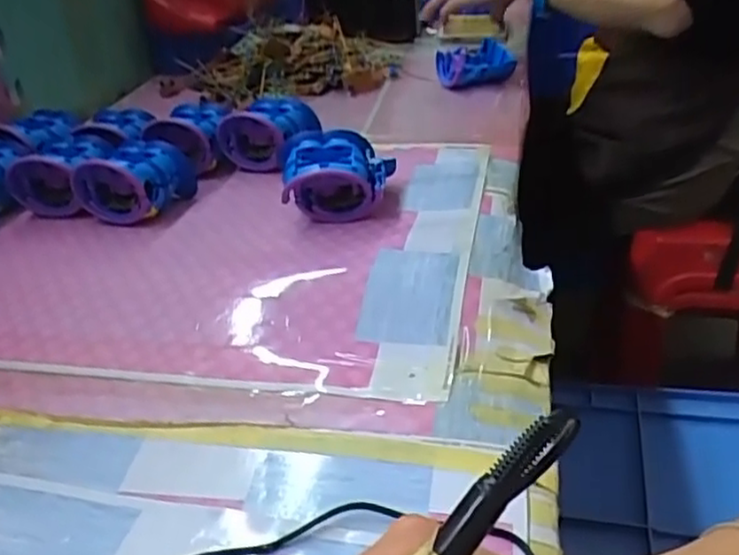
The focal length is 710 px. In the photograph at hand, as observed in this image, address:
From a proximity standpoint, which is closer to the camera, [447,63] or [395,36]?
[447,63]

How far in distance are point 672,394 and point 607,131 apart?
38.8 centimetres

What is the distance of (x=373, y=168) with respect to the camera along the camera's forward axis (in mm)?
666

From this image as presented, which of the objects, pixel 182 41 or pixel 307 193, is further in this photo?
pixel 182 41

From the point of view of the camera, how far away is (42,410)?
1.649 ft

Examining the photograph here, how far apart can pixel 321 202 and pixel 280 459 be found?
307 mm

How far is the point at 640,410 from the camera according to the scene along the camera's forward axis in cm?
92.1

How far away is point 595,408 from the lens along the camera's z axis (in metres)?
0.928

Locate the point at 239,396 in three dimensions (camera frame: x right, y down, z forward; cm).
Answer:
(-9.1, 8.3, 49.6)

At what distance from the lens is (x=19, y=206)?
2.345 feet

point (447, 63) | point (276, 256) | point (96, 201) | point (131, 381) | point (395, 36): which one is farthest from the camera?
point (395, 36)

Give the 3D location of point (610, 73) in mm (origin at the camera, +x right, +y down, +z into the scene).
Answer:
(374, -316, 1097)

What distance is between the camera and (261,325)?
0.550 m

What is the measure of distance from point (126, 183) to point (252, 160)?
150 mm

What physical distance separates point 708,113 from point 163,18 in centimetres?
80.5

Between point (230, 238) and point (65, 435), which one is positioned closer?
point (65, 435)

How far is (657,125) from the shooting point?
1.023 m

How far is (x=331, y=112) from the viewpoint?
101.7cm

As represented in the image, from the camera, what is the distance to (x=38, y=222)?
2.361 feet

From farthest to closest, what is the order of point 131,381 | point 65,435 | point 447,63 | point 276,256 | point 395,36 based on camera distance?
point 395,36 > point 447,63 > point 276,256 > point 131,381 > point 65,435

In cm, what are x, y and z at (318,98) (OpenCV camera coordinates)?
(-7.1, -24.7, 98.1)

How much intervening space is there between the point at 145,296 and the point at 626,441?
619mm

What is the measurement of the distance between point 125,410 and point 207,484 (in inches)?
4.00
